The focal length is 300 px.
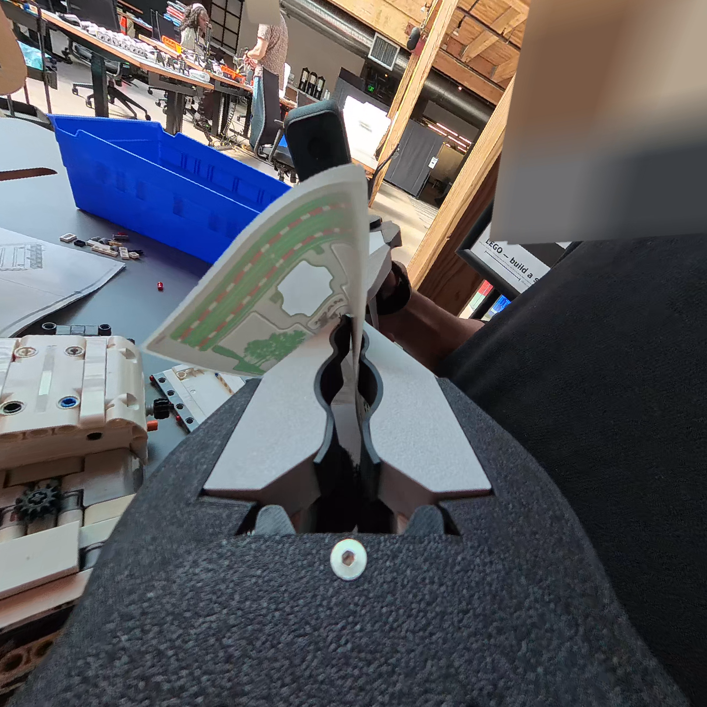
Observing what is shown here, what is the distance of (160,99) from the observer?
13.371 feet

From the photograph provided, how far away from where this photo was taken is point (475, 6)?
15.019ft

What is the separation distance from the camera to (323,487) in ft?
0.239

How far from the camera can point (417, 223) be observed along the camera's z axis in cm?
498.7

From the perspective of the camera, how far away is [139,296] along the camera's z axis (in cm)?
32.8

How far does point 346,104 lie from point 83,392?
14.154 ft

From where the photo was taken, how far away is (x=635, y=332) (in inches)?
7.37

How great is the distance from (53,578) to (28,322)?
223 millimetres

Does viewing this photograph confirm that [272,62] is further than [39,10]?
Yes

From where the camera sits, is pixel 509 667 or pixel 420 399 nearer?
pixel 509 667

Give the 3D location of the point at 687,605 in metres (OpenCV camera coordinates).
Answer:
(0.149, 0.112, 0.132)

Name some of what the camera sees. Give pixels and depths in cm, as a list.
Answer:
- blue bin (160, 183): 36.7 cm
- instruction sheet (46, 275): 29.0 cm
- white sticker sheet (267, 275): 11.5 cm

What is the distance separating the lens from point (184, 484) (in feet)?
0.214

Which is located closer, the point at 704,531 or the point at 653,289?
the point at 704,531

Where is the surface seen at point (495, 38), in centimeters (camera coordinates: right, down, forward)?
(227.2, -505.6, 476.1)

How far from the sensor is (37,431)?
118 mm

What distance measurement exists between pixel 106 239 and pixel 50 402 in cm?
34.5

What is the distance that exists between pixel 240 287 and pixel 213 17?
770.6cm
